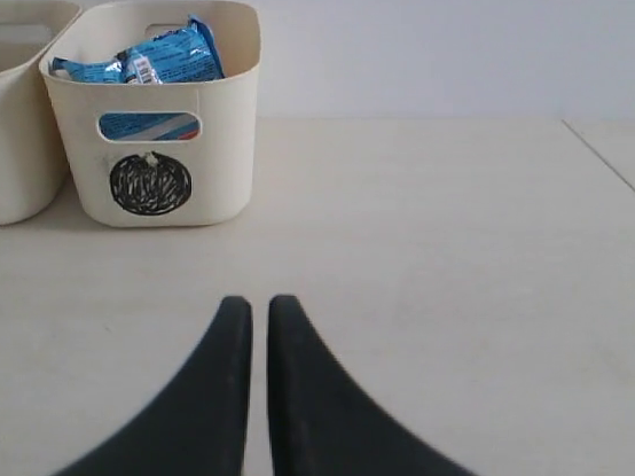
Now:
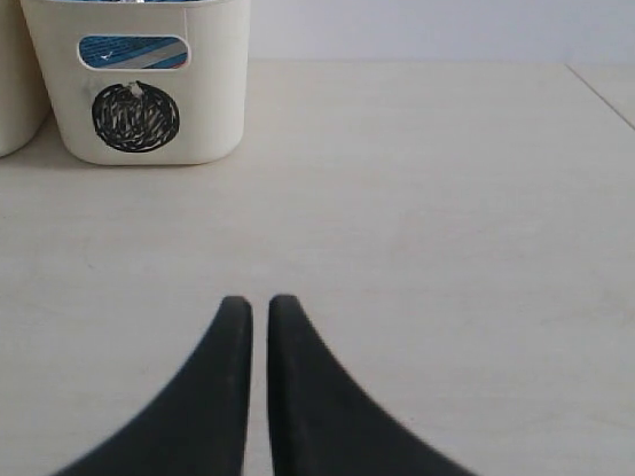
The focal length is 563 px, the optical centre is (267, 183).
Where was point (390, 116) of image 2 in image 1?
[391, 174]
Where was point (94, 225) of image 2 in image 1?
[111, 288]
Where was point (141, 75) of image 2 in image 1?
[156, 146]
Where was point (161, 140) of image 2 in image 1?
[174, 204]
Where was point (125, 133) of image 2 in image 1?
[140, 198]
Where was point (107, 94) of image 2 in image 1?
[124, 164]
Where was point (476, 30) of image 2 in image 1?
[473, 89]
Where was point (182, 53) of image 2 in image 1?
[194, 125]
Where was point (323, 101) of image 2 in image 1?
[328, 160]
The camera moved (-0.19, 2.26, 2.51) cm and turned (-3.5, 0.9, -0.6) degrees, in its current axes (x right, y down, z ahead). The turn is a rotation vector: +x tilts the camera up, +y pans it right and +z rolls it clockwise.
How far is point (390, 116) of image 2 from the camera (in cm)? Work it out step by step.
In image 1: (391, 174)
Lens distortion: small
With the camera's turn undone = (391, 174) rotated by (3.5, -0.9, 0.6) degrees = (382, 141)
Disparity in y = 141 - 116 = 25 px
Pixels from centre = 141 - 183 = -42 px
Depth = (focal length × move down - pixels from centre × move ahead) / disparity = (563 × 2.26 - (-42) × 2.51) / 25 = (1272.38 - (-105.42)) / 25 = 1377.8 / 25 = 55.1 cm
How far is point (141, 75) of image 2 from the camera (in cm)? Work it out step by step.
In image 1: (156, 146)
Lens distortion: small
With the camera's turn undone = (156, 146) rotated by (3.5, -0.9, 0.6) degrees = (147, 110)
Disparity in y = 110 - 75 = 35 px
Pixels from centre = 110 - 183 = -73 px
Depth = (focal length × move down - pixels from centre × move ahead) / disparity = (563 × 2.26 - (-73) × 2.51) / 35 = (1272.38 - (-183.23)) / 35 = 1455.61 / 35 = 41.6 cm
